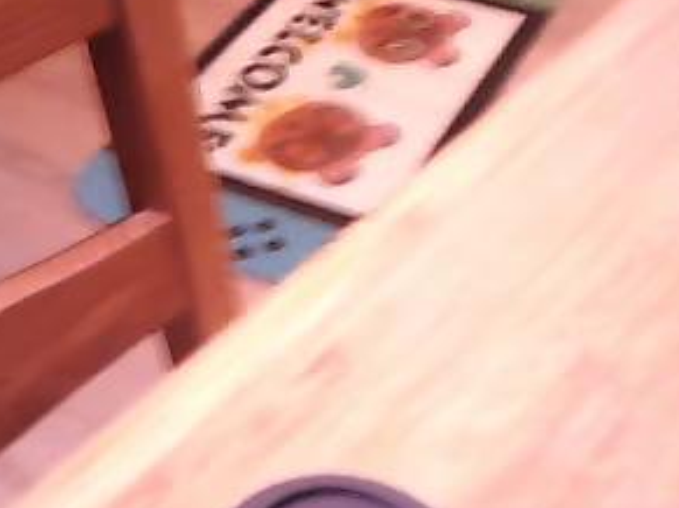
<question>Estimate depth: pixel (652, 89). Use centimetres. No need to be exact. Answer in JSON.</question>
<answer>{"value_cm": 29}</answer>
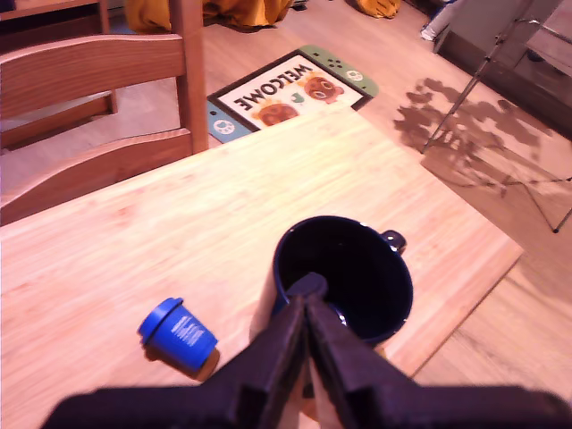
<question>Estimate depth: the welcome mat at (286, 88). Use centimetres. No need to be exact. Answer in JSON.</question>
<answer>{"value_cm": 171}</answer>
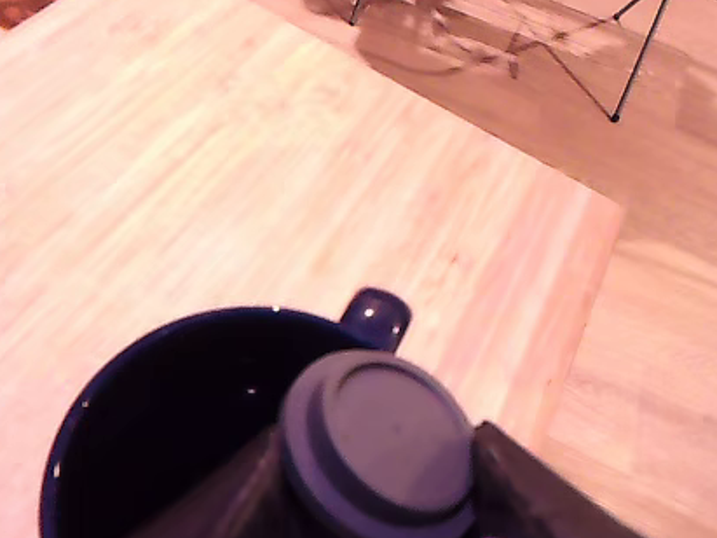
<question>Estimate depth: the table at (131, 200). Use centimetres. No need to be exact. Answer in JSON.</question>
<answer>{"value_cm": 29}</answer>
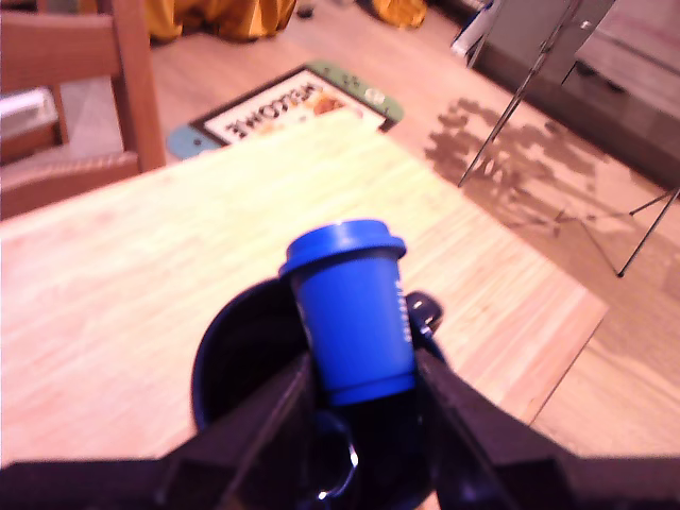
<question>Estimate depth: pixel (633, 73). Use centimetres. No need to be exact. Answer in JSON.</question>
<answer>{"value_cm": 139}</answer>
